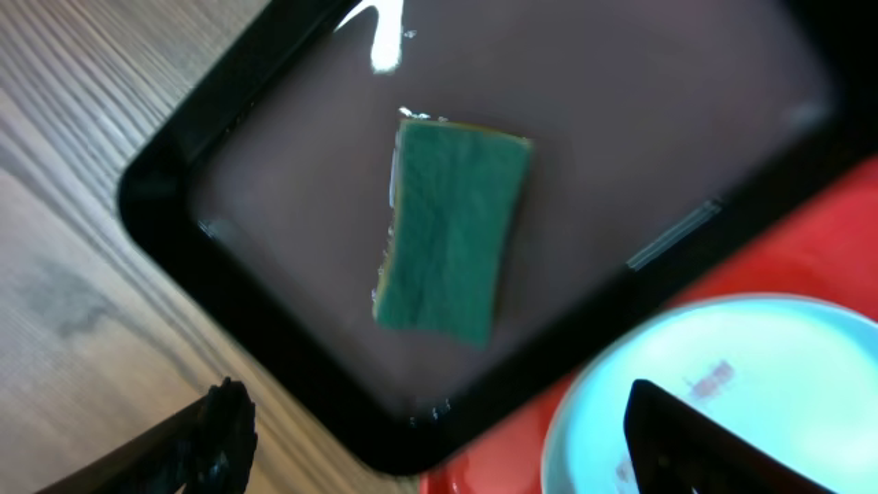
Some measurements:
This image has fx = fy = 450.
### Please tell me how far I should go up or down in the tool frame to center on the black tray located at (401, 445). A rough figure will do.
12 cm down.

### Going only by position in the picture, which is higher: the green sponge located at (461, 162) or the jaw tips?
The green sponge located at (461, 162).

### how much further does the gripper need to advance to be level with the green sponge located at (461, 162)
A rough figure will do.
11 cm.

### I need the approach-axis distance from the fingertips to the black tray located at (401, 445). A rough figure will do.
9 cm.

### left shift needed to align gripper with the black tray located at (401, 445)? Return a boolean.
True

